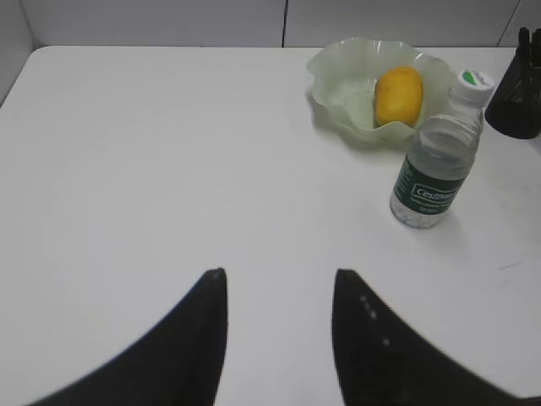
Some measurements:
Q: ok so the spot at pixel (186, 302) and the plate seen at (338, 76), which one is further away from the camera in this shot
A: The plate seen at (338, 76).
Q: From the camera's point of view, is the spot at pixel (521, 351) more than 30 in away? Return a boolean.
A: False
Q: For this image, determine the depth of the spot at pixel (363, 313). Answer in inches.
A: 3.6 in.
